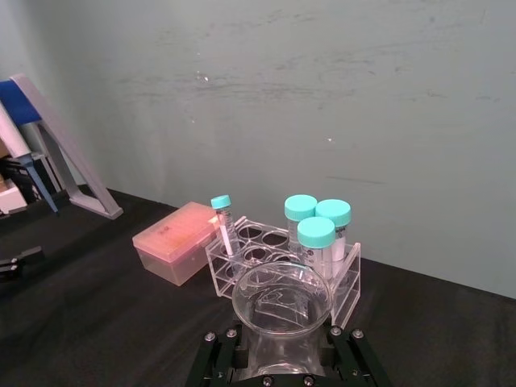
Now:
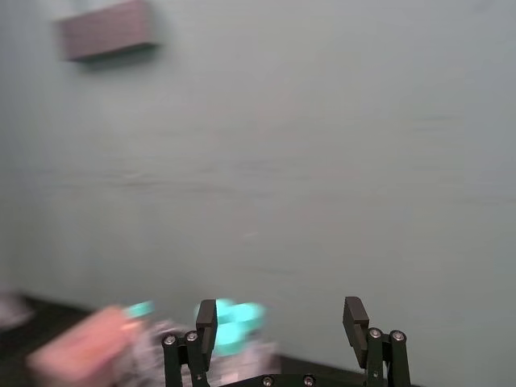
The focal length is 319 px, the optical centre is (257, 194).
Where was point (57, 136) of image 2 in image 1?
[132, 39]
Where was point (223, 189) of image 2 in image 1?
[304, 87]
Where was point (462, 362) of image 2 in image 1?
out of view
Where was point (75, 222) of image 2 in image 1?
[157, 128]
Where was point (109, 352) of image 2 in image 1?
[198, 241]
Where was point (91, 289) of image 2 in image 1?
[177, 192]
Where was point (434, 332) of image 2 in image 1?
out of view
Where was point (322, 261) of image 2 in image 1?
[413, 167]
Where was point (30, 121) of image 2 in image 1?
[106, 24]
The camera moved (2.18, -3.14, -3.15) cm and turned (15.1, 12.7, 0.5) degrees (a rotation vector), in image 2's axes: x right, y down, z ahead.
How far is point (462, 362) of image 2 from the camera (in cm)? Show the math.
In image 1: out of view, so can't triangulate
Estimated depth ≈ 64.2 cm
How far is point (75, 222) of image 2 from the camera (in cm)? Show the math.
In image 1: (157, 128)
Lens distortion: small
Corrected for the turn = (157, 128) rotated by (-15.1, -12.7, -0.5) degrees = (75, 212)
Parallax in y = 212 - 222 = -10 px
Pixels from centre = 212 - 194 = 18 px
Depth = (focal length * move down - pixels from centre * move ahead) / parallax = (319 * (-3.14) - 18 * (-3.15)) / (-10) = (-1001.66 - (-56.7)) / (-10) = -944.96 / (-10) = 94.5 cm
